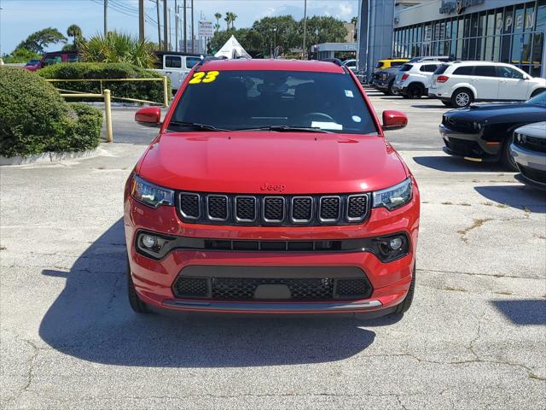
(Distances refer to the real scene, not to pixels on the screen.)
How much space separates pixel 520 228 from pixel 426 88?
74.8 ft

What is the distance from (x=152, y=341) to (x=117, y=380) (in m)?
0.51

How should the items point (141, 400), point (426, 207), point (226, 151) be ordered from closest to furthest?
point (141, 400)
point (226, 151)
point (426, 207)

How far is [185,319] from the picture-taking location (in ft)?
13.7

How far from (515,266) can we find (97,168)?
685 centimetres

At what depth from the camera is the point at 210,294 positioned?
3518 millimetres

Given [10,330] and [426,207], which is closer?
[10,330]

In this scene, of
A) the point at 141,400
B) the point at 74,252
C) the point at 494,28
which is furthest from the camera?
the point at 494,28

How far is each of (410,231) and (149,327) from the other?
6.15ft

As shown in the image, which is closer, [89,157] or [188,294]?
[188,294]

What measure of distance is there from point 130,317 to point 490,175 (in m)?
7.34

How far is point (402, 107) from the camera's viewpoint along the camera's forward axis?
24.6m

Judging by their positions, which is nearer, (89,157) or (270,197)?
(270,197)

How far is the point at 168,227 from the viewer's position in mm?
3508

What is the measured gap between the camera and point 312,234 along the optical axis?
3.44 m

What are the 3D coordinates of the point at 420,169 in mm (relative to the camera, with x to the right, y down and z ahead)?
(2527, -608, 10508)

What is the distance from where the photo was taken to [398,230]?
3.60 m

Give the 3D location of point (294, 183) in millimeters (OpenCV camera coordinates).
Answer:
(126, -126, 3533)

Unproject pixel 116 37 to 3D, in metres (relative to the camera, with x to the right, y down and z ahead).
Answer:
(-6.01, -6.43, 23.48)

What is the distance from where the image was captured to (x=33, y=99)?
32.4 feet

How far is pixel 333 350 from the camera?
3.90 m

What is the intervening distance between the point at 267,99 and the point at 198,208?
1755 millimetres

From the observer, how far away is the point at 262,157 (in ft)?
12.7
